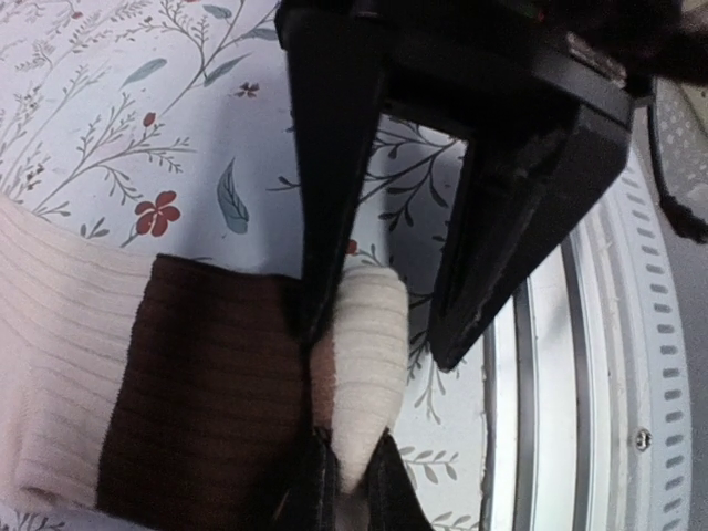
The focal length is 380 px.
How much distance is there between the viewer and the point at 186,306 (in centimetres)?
10.6

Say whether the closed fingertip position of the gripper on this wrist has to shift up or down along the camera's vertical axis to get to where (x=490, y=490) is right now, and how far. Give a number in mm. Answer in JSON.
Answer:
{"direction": "down", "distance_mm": 26}

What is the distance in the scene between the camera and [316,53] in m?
0.066

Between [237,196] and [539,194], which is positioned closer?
[539,194]

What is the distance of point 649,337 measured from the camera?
13.8 cm

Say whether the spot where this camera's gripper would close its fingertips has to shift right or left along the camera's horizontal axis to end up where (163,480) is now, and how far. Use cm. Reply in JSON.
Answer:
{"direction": "left", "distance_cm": 5.2}

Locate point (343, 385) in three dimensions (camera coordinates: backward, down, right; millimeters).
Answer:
(-88, 30, -2)

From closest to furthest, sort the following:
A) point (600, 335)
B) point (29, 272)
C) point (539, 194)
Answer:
point (539, 194) → point (29, 272) → point (600, 335)

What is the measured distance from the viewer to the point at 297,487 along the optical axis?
0.067 metres

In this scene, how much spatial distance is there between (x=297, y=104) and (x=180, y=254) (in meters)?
0.071

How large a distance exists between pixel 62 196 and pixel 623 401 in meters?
0.243

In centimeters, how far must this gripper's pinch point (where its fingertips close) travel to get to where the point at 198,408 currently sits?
4.4

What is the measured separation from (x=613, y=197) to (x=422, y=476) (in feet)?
0.554

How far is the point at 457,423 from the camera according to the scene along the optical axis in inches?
4.42

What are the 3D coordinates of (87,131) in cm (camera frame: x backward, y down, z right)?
(-12.9, -5.6, -11.3)

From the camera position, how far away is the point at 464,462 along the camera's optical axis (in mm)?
107

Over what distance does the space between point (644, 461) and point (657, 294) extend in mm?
84

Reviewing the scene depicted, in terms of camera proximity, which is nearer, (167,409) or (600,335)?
(167,409)

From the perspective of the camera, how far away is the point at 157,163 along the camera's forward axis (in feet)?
0.422

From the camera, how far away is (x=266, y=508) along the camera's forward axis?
0.282ft

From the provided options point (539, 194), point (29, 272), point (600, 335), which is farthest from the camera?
point (600, 335)

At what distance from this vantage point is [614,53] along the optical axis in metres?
0.063

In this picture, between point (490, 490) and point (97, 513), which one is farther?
point (490, 490)

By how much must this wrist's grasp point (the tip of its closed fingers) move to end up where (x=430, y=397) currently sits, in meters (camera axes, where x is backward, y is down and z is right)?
(-0.021, -0.007, 0.025)

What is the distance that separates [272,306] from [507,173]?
7.5 centimetres

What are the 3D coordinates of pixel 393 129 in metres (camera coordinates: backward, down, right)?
(-0.155, -0.056, 0.018)

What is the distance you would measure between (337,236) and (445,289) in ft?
0.129
